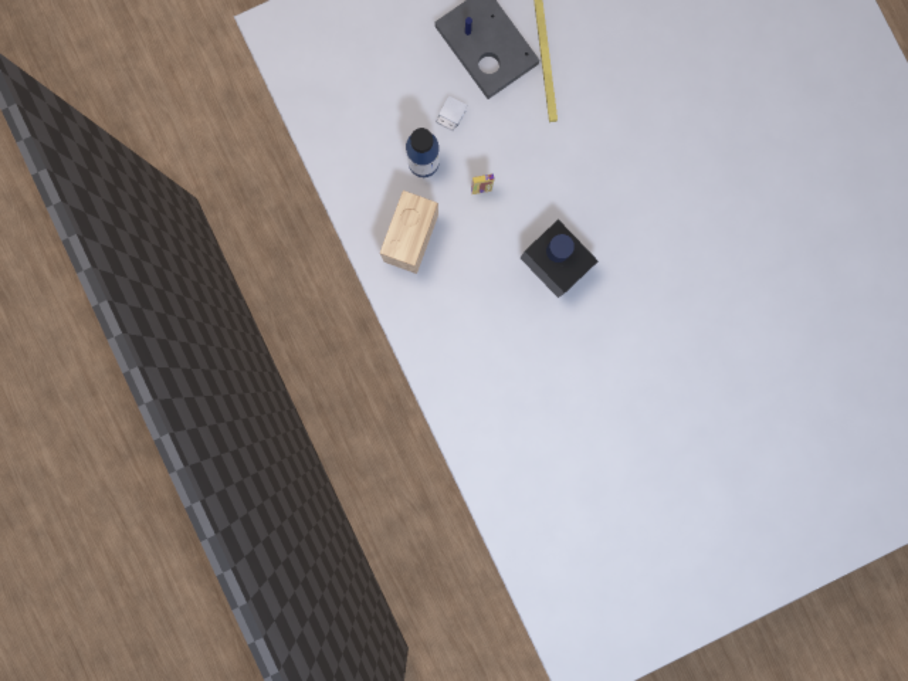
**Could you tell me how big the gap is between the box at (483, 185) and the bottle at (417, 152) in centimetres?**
5.7

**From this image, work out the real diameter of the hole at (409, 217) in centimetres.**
2.5

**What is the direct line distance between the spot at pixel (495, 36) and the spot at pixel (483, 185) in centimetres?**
23.0

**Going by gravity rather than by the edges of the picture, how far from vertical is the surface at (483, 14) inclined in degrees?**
90

